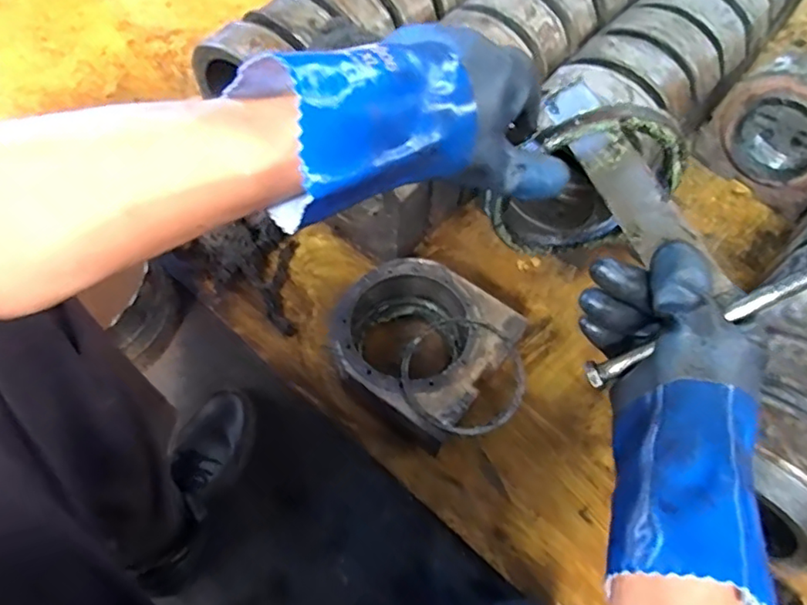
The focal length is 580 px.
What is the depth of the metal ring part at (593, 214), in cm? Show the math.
Endpoints: (489, 220), (688, 139)
Real size ≈ 17.5 cm
Apparent size = √((688 - 489)² + (220 - 139)²) = 215 px
Depth = focal length × real size / apparent size = 580 × 17.5 / 215 = 47.2 cm
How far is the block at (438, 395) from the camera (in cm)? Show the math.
Endpoints: (330, 321), (492, 425)
Real size ≈ 28.9 cm
Apparent size = √((492 - 330)² + (425 - 321)²) = 193 px
Depth = focal length × real size / apparent size = 580 × 28.9 / 193 = 86.8 cm
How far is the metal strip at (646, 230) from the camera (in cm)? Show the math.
Endpoints: (596, 134), (724, 306)
Real size ≈ 14.4 cm
Apparent size = √((724 - 596)² + (306 - 134)²) = 214 px
Depth = focal length × real size / apparent size = 580 × 14.4 / 214 = 39.0 cm
